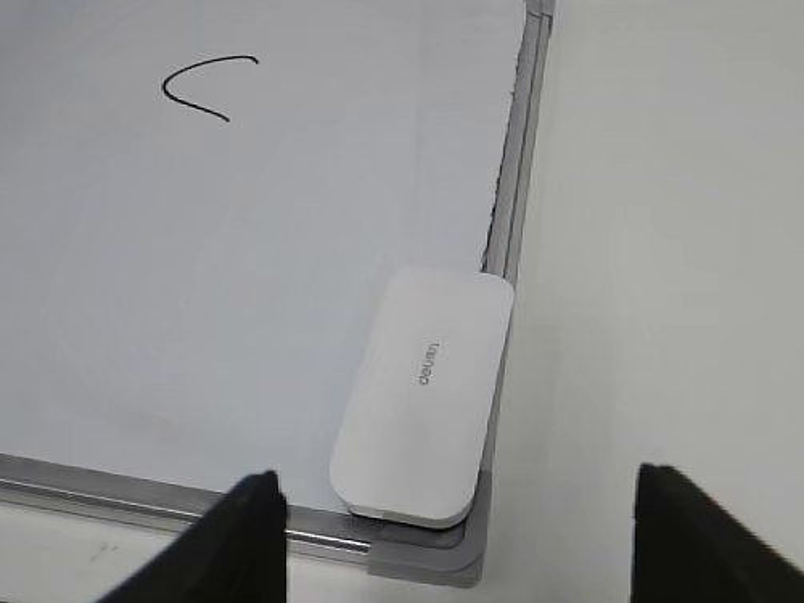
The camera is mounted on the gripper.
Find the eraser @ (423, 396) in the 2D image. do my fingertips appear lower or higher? Lower.
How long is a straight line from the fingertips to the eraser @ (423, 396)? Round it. About 22 cm.
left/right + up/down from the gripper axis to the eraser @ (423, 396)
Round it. 1 cm left and 8 cm down.
